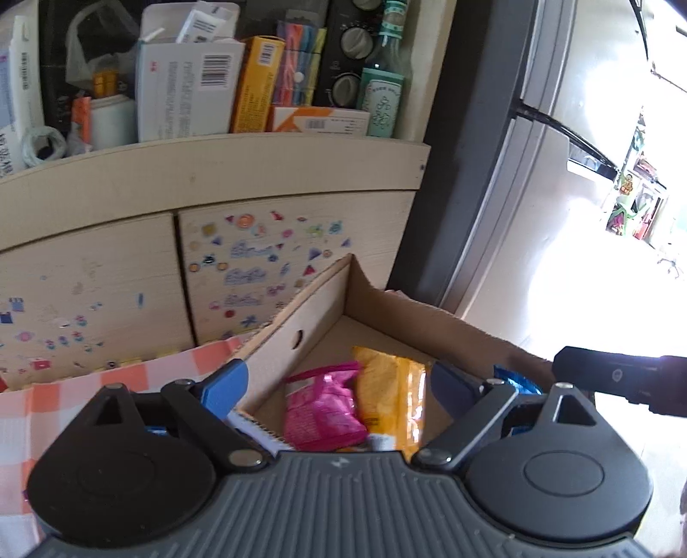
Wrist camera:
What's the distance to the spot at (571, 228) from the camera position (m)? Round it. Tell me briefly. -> 0.46 meters.
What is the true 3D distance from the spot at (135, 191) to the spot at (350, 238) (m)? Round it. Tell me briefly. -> 0.23 meters or so.
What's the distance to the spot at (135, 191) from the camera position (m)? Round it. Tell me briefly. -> Around 0.20 meters.
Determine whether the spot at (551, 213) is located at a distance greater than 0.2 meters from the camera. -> yes
